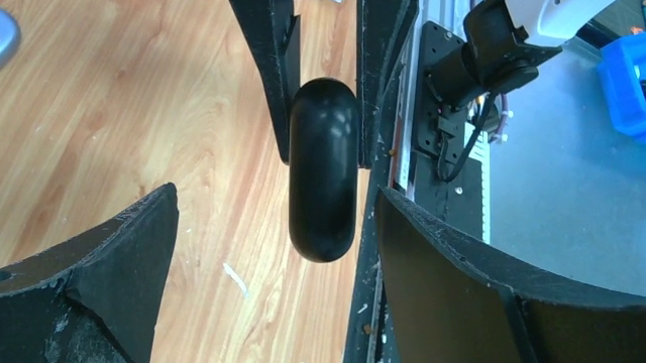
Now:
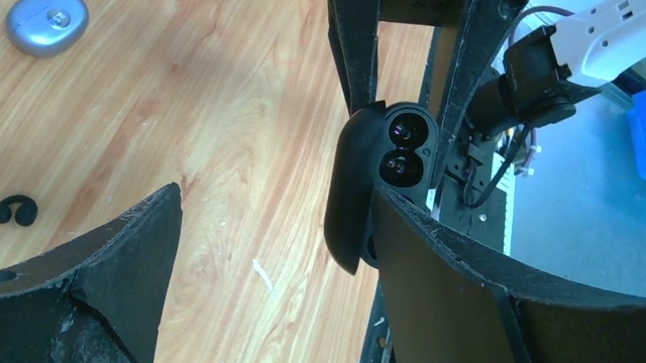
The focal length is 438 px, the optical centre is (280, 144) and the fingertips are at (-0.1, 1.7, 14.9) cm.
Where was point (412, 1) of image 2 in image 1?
out of view
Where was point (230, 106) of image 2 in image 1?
[185, 108]
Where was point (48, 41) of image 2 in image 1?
out of view
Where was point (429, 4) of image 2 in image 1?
out of view
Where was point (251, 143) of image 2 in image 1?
[211, 144]
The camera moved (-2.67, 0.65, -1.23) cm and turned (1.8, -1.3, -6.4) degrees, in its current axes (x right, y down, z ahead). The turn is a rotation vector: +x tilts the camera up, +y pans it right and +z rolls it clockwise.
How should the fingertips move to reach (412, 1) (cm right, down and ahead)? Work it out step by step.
Match in image 1: out of view, so can't triangulate
Depth: about 19.1 cm
Right of the camera = (x - centre x) * depth / focal length = (412 - 280) * 19.1 / 438 = 5.8 cm
Down from the camera = (y - centre y) * depth / focal length = (1 - 144) * 19.1 / 438 = -6.2 cm
Offset = (right, down, depth) - fingertips = (5.8, -6.2, 19.1) - (-0.1, 1.7, 14.9) = (5.9, -7.9, 4.2) cm
Is that point where the fingertips would close? no
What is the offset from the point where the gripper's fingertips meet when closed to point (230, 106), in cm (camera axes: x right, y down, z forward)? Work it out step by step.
Match in image 1: (185, 108)
Lens distortion: small
With the camera's turn undone = (185, 108) rotated by (-1.8, 1.3, 6.4) degrees = (199, 112)
Parallax in x = 199 - 230 = -31 px
Pixels from centre = 199 - 280 = -81 px
Depth = (focal length * move right - pixels from centre * move ahead) / parallax = (438 * (-2.67) - (-81) * (-1.23)) / (-31) = (-1169.46 - 99.63) / (-31) = -1269.09 / (-31) = 40.9 cm
Right of the camera = (x - centre x) * depth / focal length = (230 - 280) * 40.9 / 438 = -4.7 cm
Down from the camera = (y - centre y) * depth / focal length = (106 - 144) * 40.9 / 438 = -3.5 cm
Offset = (right, down, depth) - fingertips = (-4.7, -3.5, 40.9) - (-0.1, 1.7, 14.9) = (-4.6, -5.2, 26.0) cm
Is that point where the fingertips would close? no
